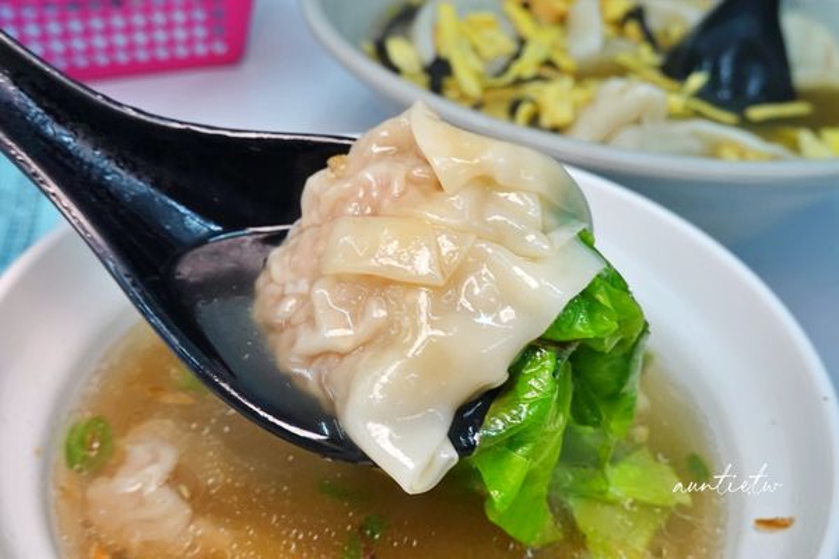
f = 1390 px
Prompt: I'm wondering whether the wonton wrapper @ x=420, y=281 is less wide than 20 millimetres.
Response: Nope.

